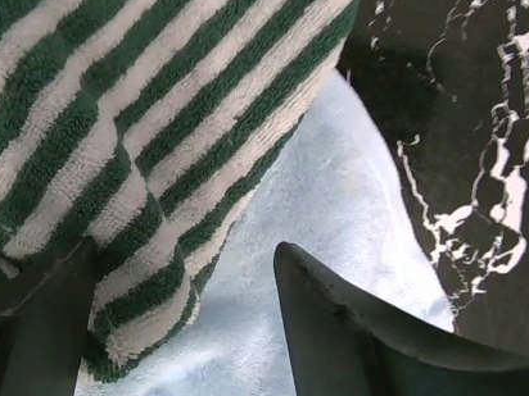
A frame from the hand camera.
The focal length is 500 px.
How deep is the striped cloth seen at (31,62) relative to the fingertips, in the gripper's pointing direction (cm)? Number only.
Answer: 3.1
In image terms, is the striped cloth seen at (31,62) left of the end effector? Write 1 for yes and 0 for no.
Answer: 1
